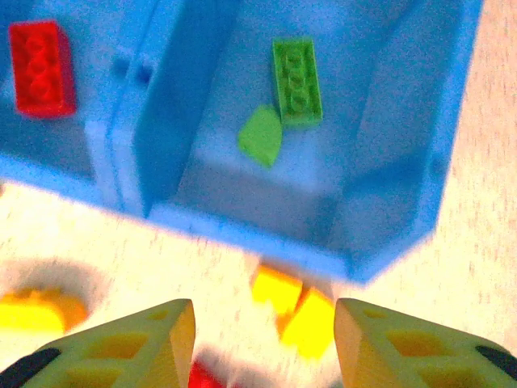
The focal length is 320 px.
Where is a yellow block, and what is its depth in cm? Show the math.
Position in the image: (27, 309)
Edges: (43, 331), (44, 290)
Apparent size = √((44 - 43)² + (331 - 290)²) = 41 px
Actual size ≈ 2.7 cm
Depth = focal length · actual size / apparent size = 320 · 2.7 / 41 = 21.1 cm
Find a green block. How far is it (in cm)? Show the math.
Position in the image: (259, 139)
Edges: (247, 122), (280, 144)
Apparent size = √((280 - 247)² + (144 - 122)²) = 40 px
Actual size ≈ 2.8 cm
Depth = focal length · actual size / apparent size = 320 · 2.8 / 40 = 22.4 cm
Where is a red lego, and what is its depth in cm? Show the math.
Position in the image: (40, 46)
Edges: (37, 22), (47, 117)
Apparent size = √((47 - 37)² + (117 - 22)²) = 96 px
Actual size ≈ 6.7 cm
Depth = focal length · actual size / apparent size = 320 · 6.7 / 96 = 22.3 cm
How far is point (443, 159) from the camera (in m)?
0.149
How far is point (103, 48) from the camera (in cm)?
24.9
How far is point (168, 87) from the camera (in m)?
0.160
